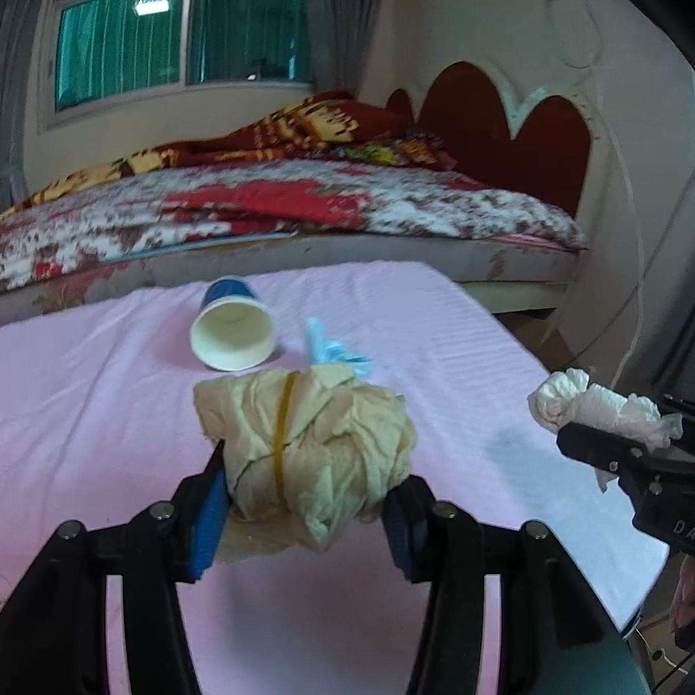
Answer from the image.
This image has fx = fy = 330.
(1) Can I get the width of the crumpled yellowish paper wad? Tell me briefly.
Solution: About 0.058 metres, judging by the image.
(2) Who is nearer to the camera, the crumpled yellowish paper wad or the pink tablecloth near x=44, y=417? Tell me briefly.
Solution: Should be the crumpled yellowish paper wad.
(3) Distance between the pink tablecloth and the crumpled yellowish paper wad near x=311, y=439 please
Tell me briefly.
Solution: Just about 0.283 metres.
